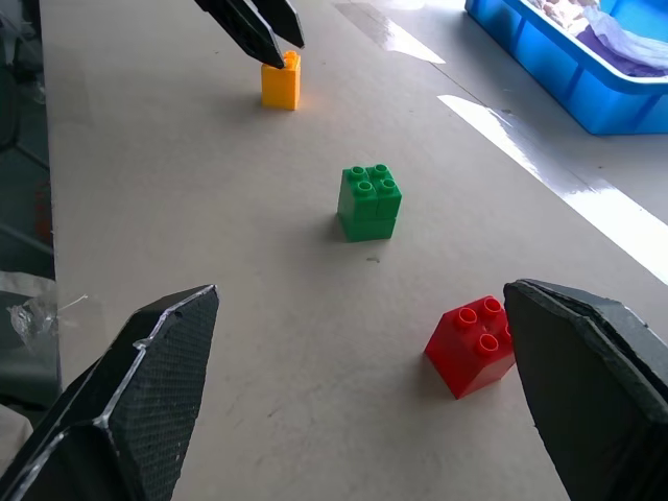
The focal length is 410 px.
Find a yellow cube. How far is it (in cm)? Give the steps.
Pixel: (279, 82)
Endpoints: (262, 80), (300, 80)
Span in the image = 300 − 262 = 38 px
True span ≈ 3.2 cm
Depth = focal length × true span / span in the image = 410 × 3.2 / 38 = 34.5 cm
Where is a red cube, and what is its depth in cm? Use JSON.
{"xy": [470, 347], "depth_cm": 18.3}
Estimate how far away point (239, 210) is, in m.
0.278
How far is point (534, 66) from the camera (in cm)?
43.8
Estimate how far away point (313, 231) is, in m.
0.271
